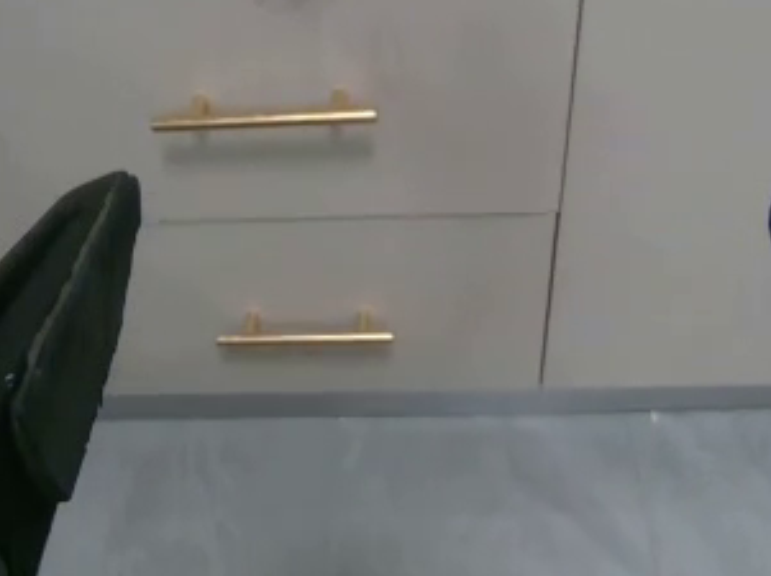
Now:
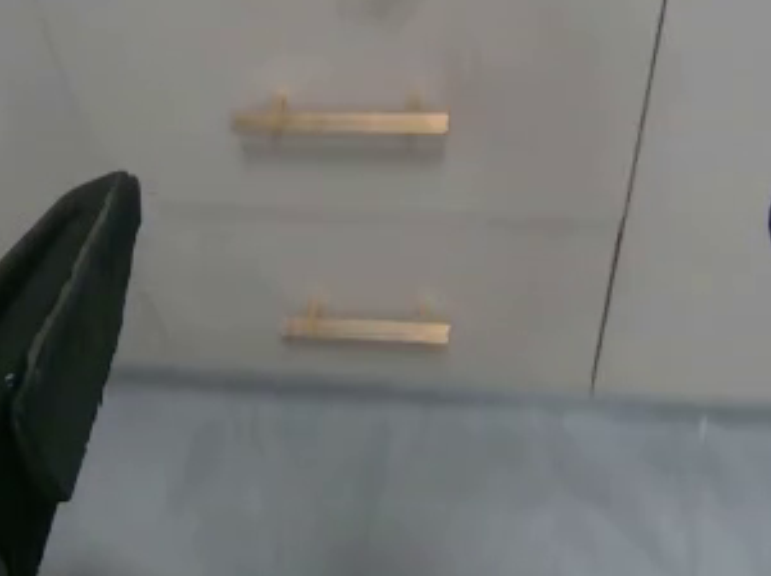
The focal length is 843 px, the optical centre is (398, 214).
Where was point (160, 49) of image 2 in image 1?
[74, 56]
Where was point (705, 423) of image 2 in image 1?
[658, 416]
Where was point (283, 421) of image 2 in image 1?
[229, 443]
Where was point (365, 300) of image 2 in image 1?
[306, 311]
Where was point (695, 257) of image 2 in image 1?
[634, 244]
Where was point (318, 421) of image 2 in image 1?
[266, 441]
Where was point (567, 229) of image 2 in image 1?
[505, 223]
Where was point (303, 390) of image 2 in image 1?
[249, 410]
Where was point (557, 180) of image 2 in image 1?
[490, 172]
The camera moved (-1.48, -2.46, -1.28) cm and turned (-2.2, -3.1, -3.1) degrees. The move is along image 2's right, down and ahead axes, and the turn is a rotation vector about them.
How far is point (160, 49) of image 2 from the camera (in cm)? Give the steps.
Same point in image 1: (74, 56)
Lens distortion: small
With the camera's turn undone = (74, 56) rotated by (2.2, 3.1, 3.1) degrees = (133, 10)
Parallax in y = 10 − 49 = -39 px
Pixels from centre = 10 − 214 = -204 px
Depth = (focal length × move down − pixels from centre × move ahead) ÷ parallax = (843 × (-2.46) − (-204) × (-1.28)) ÷ (-39) = (-2073.78 − 261.12) ÷ (-39) = -2334.9 ÷ (-39) = 59.9 cm
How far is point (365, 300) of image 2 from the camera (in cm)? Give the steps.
Same point in image 1: (306, 311)
Lens distortion: small
With the camera's turn undone = (306, 311) rotated by (2.2, 3.1, 3.1) degrees = (348, 274)
Parallax in y = 274 − 300 = -26 px
Pixels from centre = 274 − 214 = 60 px
Depth = (focal length × move down − pixels from centre × move ahead) ÷ parallax = (843 × (-2.46) − 60 × (-1.28)) ÷ (-26) = (-2073.78 − (-76.8)) ÷ (-26) = -1996.98 ÷ (-26) = 76.8 cm
